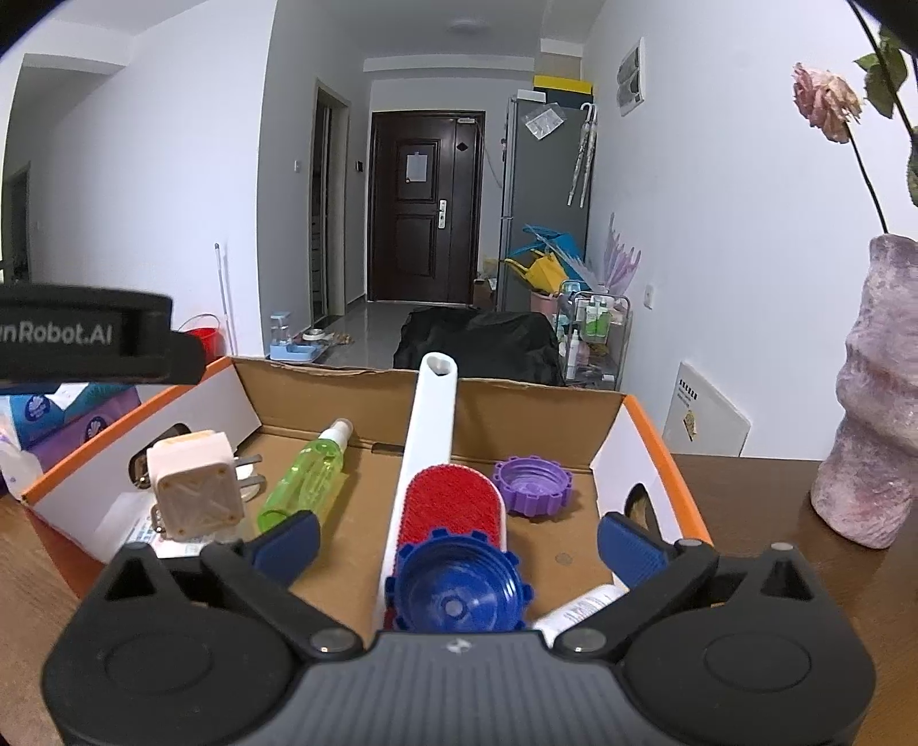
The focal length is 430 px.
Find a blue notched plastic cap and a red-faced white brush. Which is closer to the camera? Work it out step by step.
Blue notched plastic cap: at (458, 594), depth ≈ 15.5 cm
Red-faced white brush: at (442, 505), depth ≈ 19.9 cm
Compare the depths: 15.5 < 19.9
Answer: blue notched plastic cap
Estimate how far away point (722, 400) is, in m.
0.921
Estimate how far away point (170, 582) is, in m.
0.062
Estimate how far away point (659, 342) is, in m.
1.380
